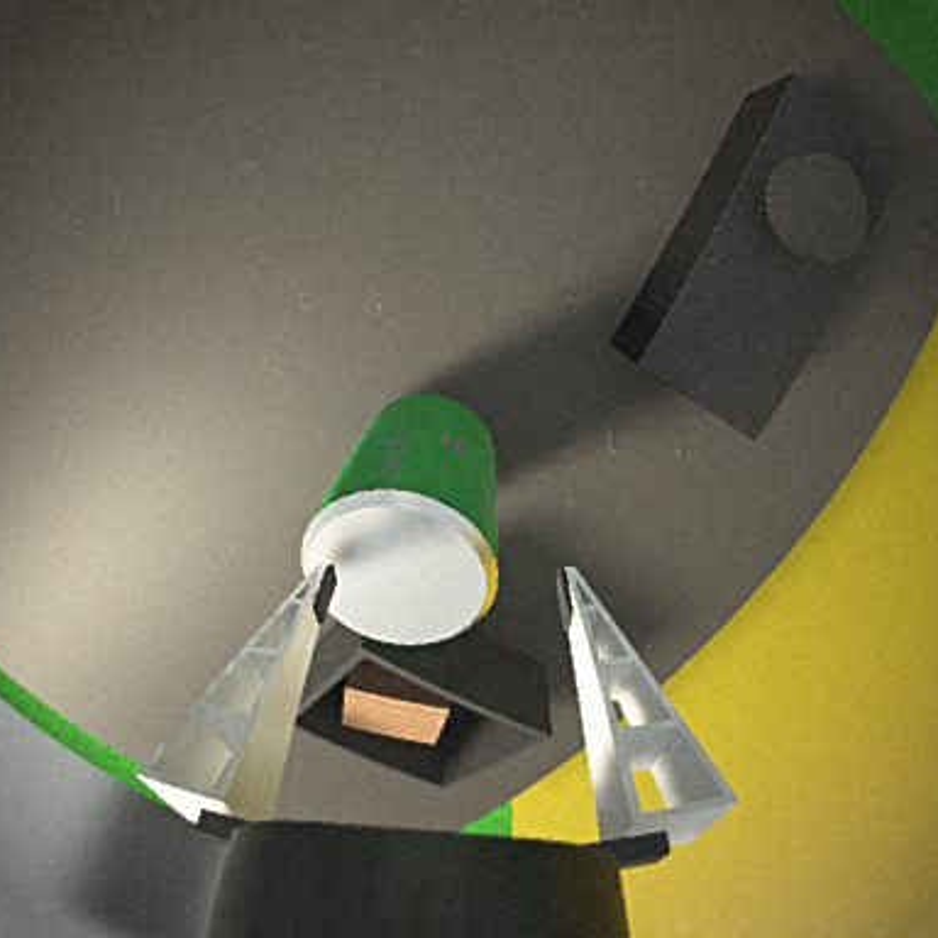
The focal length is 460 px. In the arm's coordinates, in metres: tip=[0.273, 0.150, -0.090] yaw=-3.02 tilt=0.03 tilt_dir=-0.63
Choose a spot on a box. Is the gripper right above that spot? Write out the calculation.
Box: pixel (738, 274)
Spot straight below the gripper: (445, 571)
Offset right in the picture: about 0.120 m
Offset up in the picture: about 0.105 m
Picture right, in the arm's axes = (cos(yaw), sin(yaw)) = (cos(-3.02), sin(-3.02)) = (-0.993, -0.121)
Picture up, in the arm's axes = (-sin(yaw), cos(yaw)) = (0.121, -0.993)
Move = offset right * picture right + offset up * picture up = 0.120 * (-0.993, -0.121) + 0.105 * (0.121, -0.993) = (-0.106, -0.119) m
Goal = tip + move = (0.273, 0.150) + (-0.106, -0.119) = (0.167, 0.031) m
Length of the move = sqrt((-0.106)^2 + (-0.119)^2) = 0.159 m
Lined up (within 0.02 m)? 0.159 >= 0.02, so no
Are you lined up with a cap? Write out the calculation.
Cap: pixel (817, 206)
Spot straight below the gripper: (445, 571)
Offset right in the picture: about 0.146 m
Offset up in the picture: about 0.141 m
Picture right, in the arm's axes = (cos(yaw), sin(yaw)) = (cos(-3.02), sin(-3.02)) = (-0.993, -0.121)
Picture up, in the arm's axes = (-sin(yaw), cos(yaw)) = (0.121, -0.993)
Move = offset right * picture right + offset up * picture up = 0.146 * (-0.993, -0.121) + 0.141 * (0.121, -0.993) = (-0.128, -0.158) m
Goal = tip + move = (0.273, 0.150) + (-0.128, -0.158) = (0.145, -0.008) m
Length of the move = sqrt((-0.128)^2 + (-0.158)^2) = 0.203 m
Lined up (within 0.02 m)? 0.203 >= 0.02, so no
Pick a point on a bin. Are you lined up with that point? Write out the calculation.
Bin: pixel (450, 672)
Spot straight below the gripper: (445, 571)
Offset right in the picture: about -0.005 m
Offset up in the picture: about -0.132 m
Picture right, in the arm's axes = (cos(yaw), sin(yaw)) = (cos(-3.02), sin(-3.02)) = (-0.993, -0.121)
Picture up, in the arm's axes = (-sin(yaw), cos(yaw)) = (0.121, -0.993)
Move = offset right * picture right + offset up * picture up = -0.005 * (-0.993, -0.121) + (-0.132) * (0.121, -0.993) = (-0.011, 0.132) m
Goal = tip + move = (0.273, 0.150) + (-0.011, 0.132) = (0.262, 0.282) m
Length of the move = sqrt((-0.011)^2 + 0.132^2) = 0.132 m
Lined up (within 0.02 m)? 0.132 >= 0.02, so no
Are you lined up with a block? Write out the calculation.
Block: pixel (392, 704)
Spot straight below the gripper: (445, 571)
Offset right in the picture: about -0.048 m
Offset up in the picture: about -0.177 m
Picture right, in the arm's axes = (cos(yaw), sin(yaw)) = (cos(-3.02), sin(-3.02)) = (-0.993, -0.121)
Picture up, in the arm's axes = (-sin(yaw), cos(yaw)) = (0.121, -0.993)
Move = offset right * picture right + offset up * picture up = -0.048 * (-0.993, -0.121) + (-0.177) * (0.121, -0.993) = (0.026, 0.182) m
Goal = tip + move = (0.273, 0.150) + (0.026, 0.182) = (0.299, 0.332) m
Length of the move = sqrt(0.026^2 + 0.182^2) = 0.184 m
Lined up (within 0.02 m)? 0.184 >= 0.02, so no
